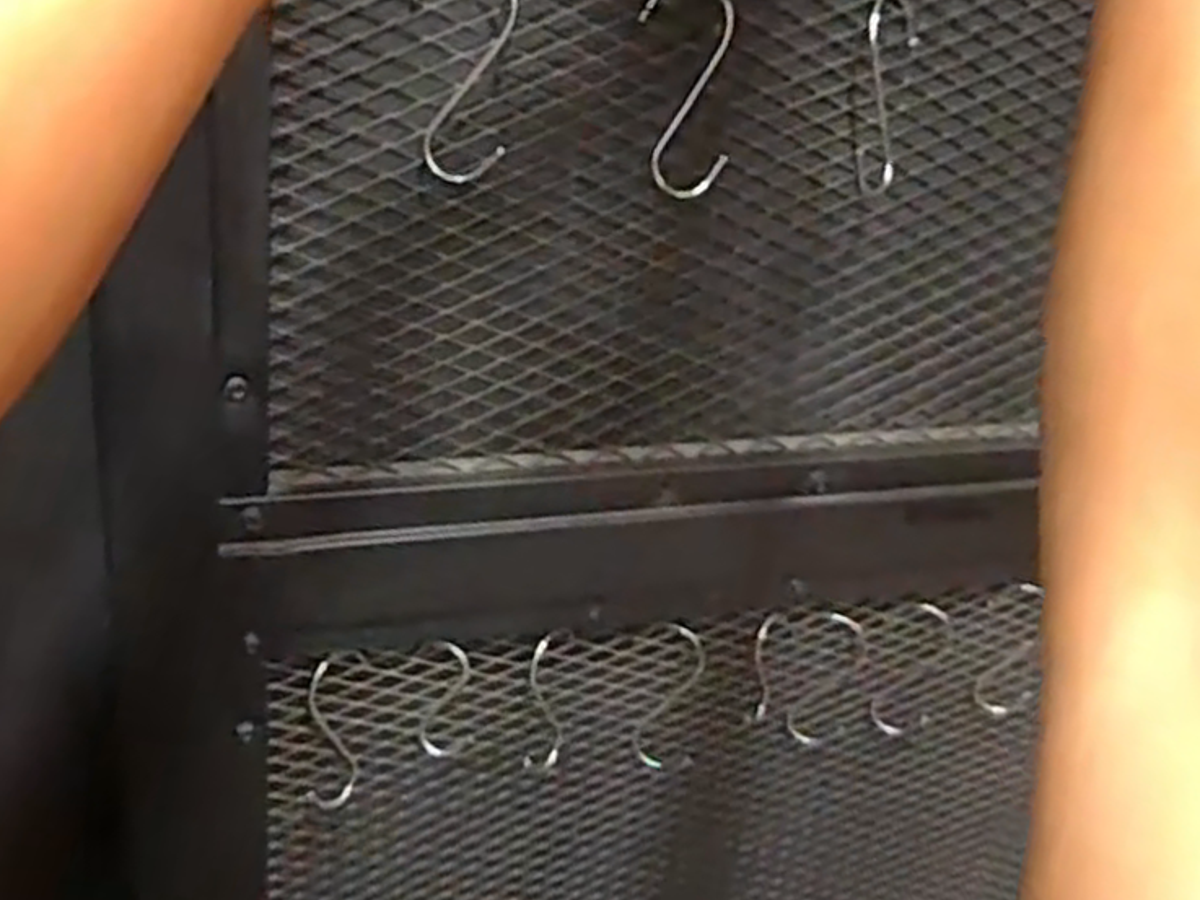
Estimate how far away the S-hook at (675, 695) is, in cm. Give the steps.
Edges: (693, 631), (646, 770)
Actual size ≈ 10.9 cm
Apparent size = √((693 - 646)² + (770 - 631)²) = 147 px
Focal length ≈ 1110 px
Depth = focal length × actual size / apparent size = 1110 × 10.9 / 147 = 82.3 cm
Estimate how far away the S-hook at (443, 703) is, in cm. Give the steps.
Edges: (458, 644), (432, 760)
Actual size ≈ 8.1 cm
Apparent size = √((458 - 432)² + (760 - 644)²) = 119 px
Depth = focal length × actual size / apparent size = 1110 × 8.1 / 119 = 75.6 cm
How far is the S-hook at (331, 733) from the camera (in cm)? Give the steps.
Edges: (332, 653), (332, 812)
Actual size ≈ 10.7 cm
Apparent size = 812 - 653 = 159 px
Depth = focal length × actual size / apparent size = 1110 × 10.7 / 159 = 74.7 cm
